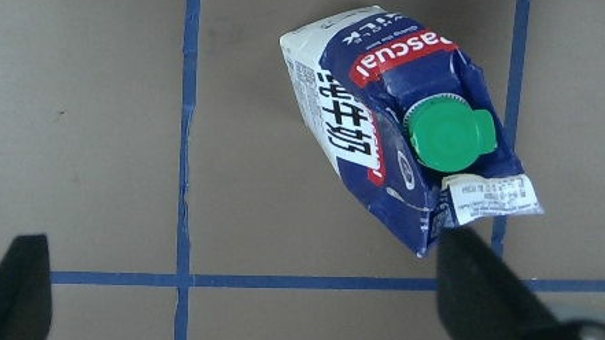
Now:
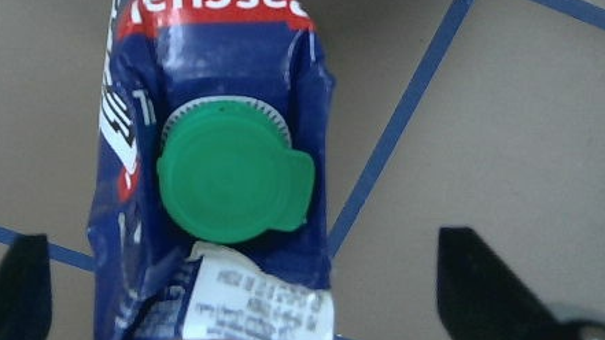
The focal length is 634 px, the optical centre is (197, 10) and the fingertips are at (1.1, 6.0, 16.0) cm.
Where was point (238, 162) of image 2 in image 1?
[451, 125]
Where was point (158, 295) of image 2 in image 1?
[435, 211]
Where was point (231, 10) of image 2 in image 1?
[411, 53]
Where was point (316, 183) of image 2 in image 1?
[495, 122]
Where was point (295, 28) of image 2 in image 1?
[449, 50]
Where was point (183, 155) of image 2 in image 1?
[423, 132]
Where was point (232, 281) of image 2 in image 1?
[471, 190]
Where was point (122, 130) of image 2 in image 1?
[358, 148]
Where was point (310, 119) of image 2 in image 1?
[478, 92]
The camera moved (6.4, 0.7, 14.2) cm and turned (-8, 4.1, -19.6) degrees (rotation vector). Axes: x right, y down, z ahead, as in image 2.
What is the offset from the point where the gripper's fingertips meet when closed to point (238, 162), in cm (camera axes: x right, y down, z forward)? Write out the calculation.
Same point in image 1: (451, 125)
Lens distortion: small
Without the rotation = (451, 125) rotated by (8, -4.1, 19.6) degrees = (360, 102)
Parallax in x = 360 - 238 = 122 px
Pixels from centre = 360 - 197 = 163 px
Depth = (focal length * move right - pixels from centre * move ahead) / parallax = (634 * 6.4 - 163 * 14.2) / 122 = (4057.6 - 2314.6) / 122 = 1743 / 122 = 14.3 cm
Right of the camera = (x - centre x) * depth / focal length = (238 - 197) * 14.3 / 634 = 0.9 cm
Down from the camera = (y - centre y) * depth / focal length = (162 - 10) * 14.3 / 634 = 3.4 cm
Offset = (right, down, depth) - fingertips = (0.9, 3.4, 14.3) - (1.1, 6.0, 16.0) = (-0.2, -2.6, -1.7) cm
Between the fingers? no
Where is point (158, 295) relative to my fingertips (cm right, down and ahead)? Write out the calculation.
Same point in image 1: (435, 211)
Lens distortion: small
Without the rotation = (435, 211) rotated by (8, -4.1, 19.6) degrees = (316, 172)
Parallax in x = 316 - 158 = 158 px
Pixels from centre = 316 - 197 = 119 px
Depth = (focal length * move right - pixels from centre * move ahead) / parallax = (634 * 6.4 - 119 * 14.2) / 158 = (4057.6 - 1689.8) / 158 = 2367.8 / 158 = 15.0 cm
Right of the camera = (x - centre x) * depth / focal length = (158 - 197) * 15.0 / 634 = -0.9 cm
Down from the camera = (y - centre y) * depth / focal length = (295 - 10) * 15.0 / 634 = 6.7 cm
Offset = (right, down, depth) - fingertips = (-0.9, 6.7, 15.0) - (1.1, 6.0, 16.0) = (-2.0, 0.7, -1.0) cm
Between the fingers? maybe
